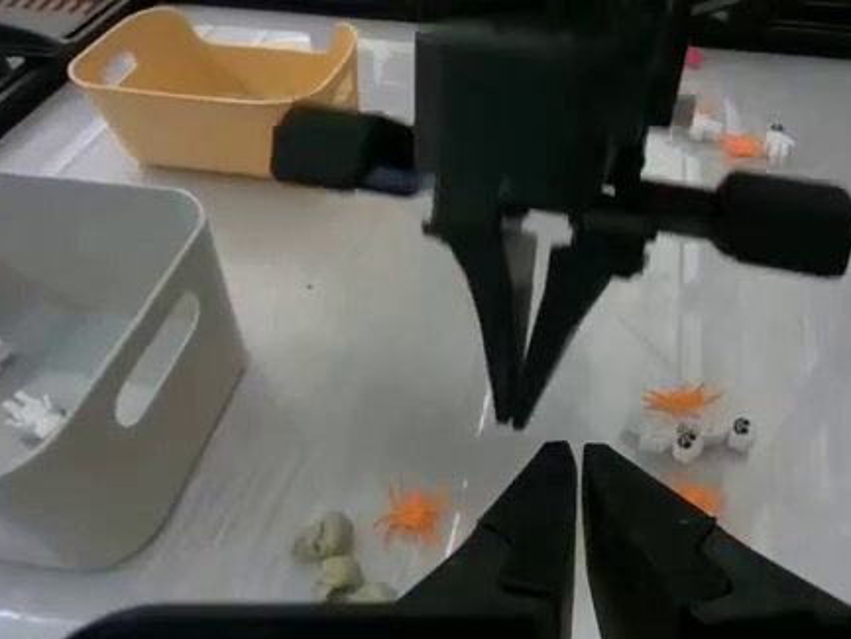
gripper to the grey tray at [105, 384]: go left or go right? left
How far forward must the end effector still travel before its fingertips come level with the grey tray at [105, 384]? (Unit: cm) 8.9 cm
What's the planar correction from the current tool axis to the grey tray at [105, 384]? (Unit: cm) left 14.3 cm, down 2.1 cm
